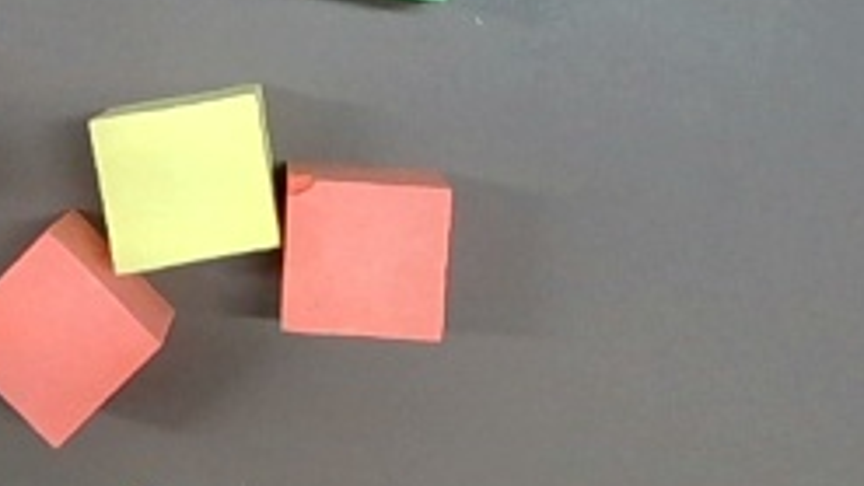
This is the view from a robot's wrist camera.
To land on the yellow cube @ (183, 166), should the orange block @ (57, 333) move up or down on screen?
up
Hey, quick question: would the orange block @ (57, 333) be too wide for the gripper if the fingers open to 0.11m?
no
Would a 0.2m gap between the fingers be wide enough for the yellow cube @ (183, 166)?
yes
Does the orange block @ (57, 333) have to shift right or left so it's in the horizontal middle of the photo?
right
